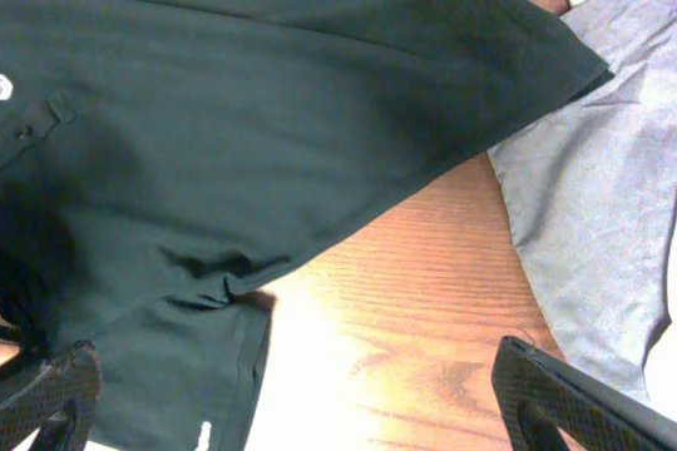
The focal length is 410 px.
Best lateral move for the gripper to line up with the grey garment located at (589, 167): right.
On the horizontal axis of the image, the black garment located at (204, 138) is positioned relative to the gripper on the left.
